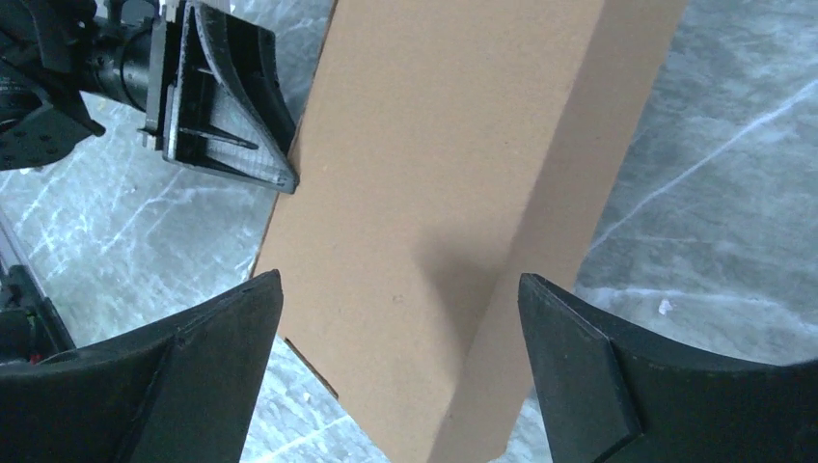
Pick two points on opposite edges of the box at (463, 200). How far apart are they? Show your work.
Physical size ~ 18.7 cm
Edge pixels: (299, 134), (586, 250)
Size in the image = sqrt((586 - 299)**2 + (250 - 134)**2) = 310 px
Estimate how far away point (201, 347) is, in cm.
9.3
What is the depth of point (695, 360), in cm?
6.9
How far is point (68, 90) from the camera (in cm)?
29.4
